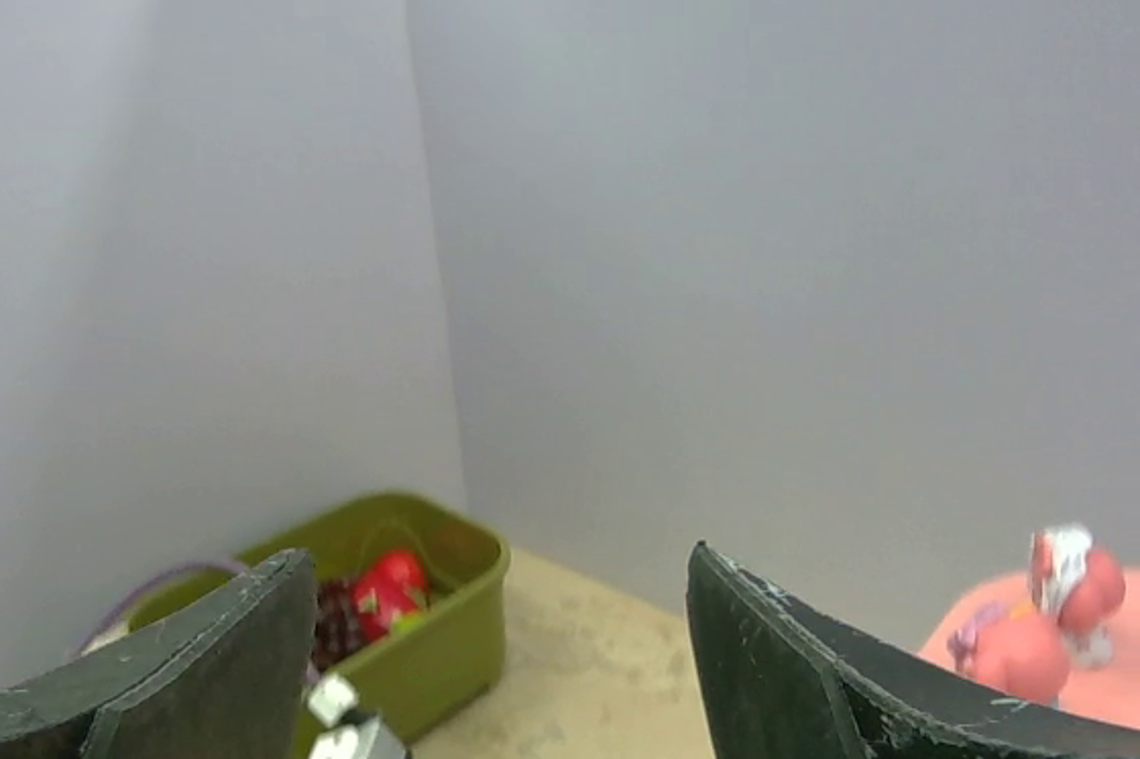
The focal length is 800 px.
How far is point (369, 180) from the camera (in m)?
0.977
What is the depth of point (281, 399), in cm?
96.6
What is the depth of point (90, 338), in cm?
78.9
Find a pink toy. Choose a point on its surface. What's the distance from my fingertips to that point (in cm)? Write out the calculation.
Where the fingertips would meet: pixel (497, 565), depth: about 14.9 cm
Pink toy: pixel (1073, 576), depth: about 36.2 cm
Ahead = object depth - fingertip depth = 36.2 - 14.9 = 21.3 cm
Right of the fingertips: about 26.2 cm
Down from the fingertips: about 3.2 cm
Distance = sqrt(ahead^2 + right^2 + down^2) = sqrt(21.3^2 + 26.2^2 + 3.2^2) = 33.9 cm
